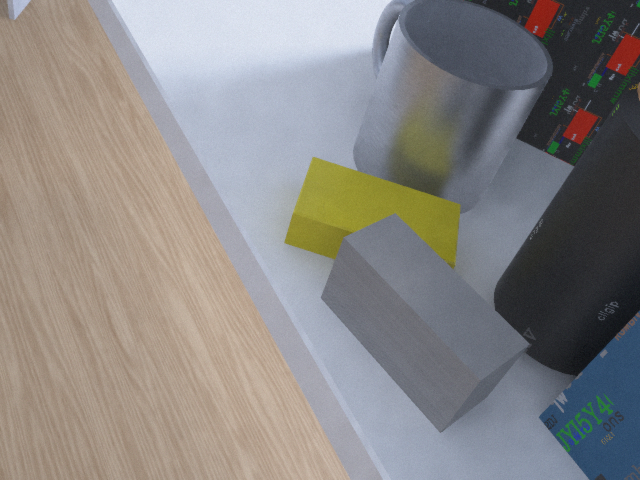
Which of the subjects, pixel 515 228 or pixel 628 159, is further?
pixel 515 228

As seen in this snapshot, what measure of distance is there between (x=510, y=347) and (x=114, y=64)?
5.489ft

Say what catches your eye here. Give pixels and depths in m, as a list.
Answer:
- block (364, 203): 0.337 m

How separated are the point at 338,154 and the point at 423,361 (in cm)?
15.6

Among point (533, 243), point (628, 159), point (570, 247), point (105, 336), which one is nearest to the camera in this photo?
point (628, 159)

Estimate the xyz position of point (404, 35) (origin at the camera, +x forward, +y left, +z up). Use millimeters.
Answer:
(331, -41, 99)

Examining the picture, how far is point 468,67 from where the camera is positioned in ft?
1.297

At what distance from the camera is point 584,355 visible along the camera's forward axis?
30.5cm

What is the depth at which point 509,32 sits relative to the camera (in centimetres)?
37.1

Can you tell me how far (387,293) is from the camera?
281mm

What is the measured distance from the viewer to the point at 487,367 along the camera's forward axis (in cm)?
26.1

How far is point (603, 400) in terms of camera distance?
0.270 meters

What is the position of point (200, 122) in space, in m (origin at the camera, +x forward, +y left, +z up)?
(0.385, 0.067, 0.066)

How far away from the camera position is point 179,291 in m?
1.323

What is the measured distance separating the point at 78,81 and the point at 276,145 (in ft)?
4.740

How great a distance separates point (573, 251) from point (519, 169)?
15.6 cm

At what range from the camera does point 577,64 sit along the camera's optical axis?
1.321 ft

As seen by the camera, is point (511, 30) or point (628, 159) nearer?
point (628, 159)
